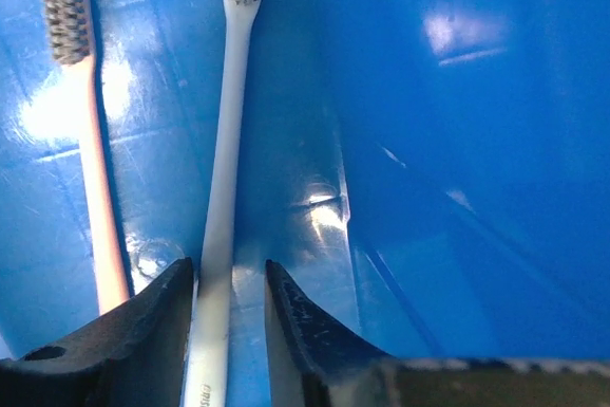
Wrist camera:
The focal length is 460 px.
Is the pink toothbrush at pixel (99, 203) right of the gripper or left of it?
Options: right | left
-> left
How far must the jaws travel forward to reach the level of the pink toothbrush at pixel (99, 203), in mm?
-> 10 mm
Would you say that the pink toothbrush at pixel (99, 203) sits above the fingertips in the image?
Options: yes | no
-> yes
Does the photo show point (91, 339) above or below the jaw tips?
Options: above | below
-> below
